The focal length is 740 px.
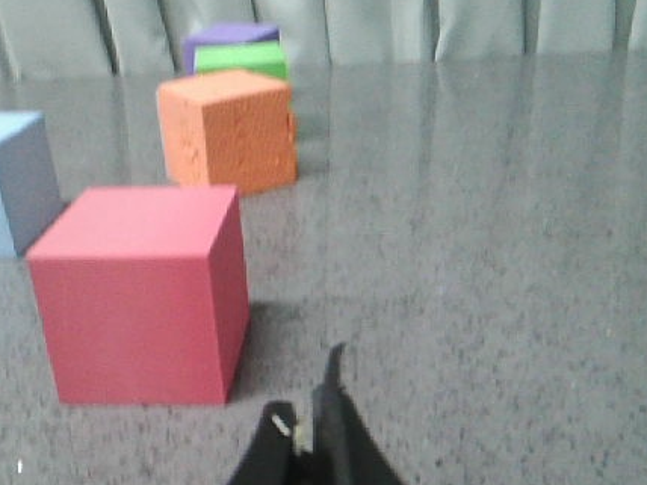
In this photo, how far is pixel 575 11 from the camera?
733 millimetres

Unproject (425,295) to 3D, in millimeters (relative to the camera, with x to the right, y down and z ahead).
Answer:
(45, 23, 330)

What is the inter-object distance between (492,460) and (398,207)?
0.676 feet

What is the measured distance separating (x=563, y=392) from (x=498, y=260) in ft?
0.336

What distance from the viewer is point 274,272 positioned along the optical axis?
0.356m

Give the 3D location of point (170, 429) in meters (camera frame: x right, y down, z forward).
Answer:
(-0.053, 0.065, 0.254)

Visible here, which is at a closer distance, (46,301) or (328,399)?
(328,399)

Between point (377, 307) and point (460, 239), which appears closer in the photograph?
point (377, 307)

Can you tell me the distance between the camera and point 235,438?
0.249m

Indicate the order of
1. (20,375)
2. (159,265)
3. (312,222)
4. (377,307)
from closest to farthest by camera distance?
1. (159,265)
2. (20,375)
3. (377,307)
4. (312,222)

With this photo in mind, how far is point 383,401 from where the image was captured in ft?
0.867

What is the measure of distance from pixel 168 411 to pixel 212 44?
391mm

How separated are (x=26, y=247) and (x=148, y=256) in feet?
0.605

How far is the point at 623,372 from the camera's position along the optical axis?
10.81 inches

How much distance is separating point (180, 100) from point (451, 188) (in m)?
0.167

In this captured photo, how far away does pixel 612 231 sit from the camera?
381 mm

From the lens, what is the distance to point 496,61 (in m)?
0.735

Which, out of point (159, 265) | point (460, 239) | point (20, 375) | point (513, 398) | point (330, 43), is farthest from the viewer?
point (330, 43)

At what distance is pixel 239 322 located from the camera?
0.293m

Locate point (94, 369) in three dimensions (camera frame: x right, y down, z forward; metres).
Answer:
(-0.081, 0.045, 0.262)

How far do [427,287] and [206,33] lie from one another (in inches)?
14.28

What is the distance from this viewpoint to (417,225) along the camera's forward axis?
1.303ft

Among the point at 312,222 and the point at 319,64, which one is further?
the point at 319,64
